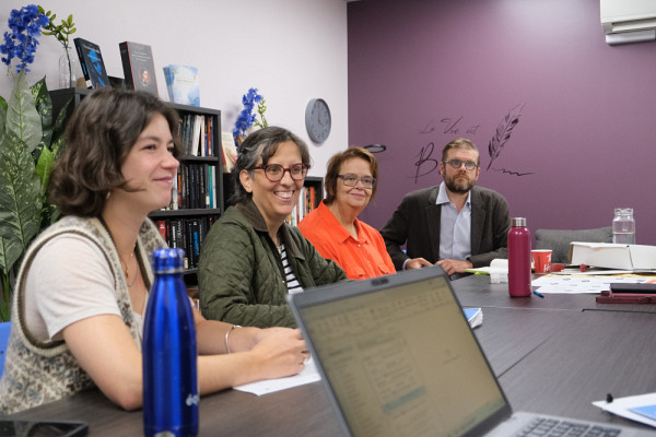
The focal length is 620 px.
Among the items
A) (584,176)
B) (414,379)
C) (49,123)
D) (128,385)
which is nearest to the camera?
(414,379)

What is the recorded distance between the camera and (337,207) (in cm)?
289

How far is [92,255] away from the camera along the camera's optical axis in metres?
1.13

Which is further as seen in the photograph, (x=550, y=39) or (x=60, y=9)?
(x=550, y=39)

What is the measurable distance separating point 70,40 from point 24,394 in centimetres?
234

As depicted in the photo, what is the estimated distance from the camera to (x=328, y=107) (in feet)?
16.8

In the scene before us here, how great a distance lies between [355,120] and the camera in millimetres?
5414

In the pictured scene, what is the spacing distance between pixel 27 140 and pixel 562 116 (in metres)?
3.65

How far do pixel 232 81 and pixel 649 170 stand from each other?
2960 millimetres

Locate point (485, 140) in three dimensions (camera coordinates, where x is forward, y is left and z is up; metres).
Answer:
(4.86, -1.24, 0.61)

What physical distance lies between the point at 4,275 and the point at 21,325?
1.52 meters

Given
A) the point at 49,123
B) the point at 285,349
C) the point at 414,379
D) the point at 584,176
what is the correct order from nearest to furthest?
the point at 414,379 → the point at 285,349 → the point at 49,123 → the point at 584,176

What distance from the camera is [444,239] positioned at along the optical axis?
148 inches

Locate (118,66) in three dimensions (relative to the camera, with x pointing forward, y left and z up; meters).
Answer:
(3.30, 1.11, 0.81)

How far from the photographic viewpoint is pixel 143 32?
11.4 ft

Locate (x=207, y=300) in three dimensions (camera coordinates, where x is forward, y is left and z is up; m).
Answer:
(1.64, 0.32, -0.22)

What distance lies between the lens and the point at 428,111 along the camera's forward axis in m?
5.10

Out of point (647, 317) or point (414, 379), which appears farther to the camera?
point (647, 317)

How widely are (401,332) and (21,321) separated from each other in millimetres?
791

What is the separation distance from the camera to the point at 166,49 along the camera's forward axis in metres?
3.63

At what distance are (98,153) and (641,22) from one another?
4182mm

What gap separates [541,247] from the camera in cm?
407
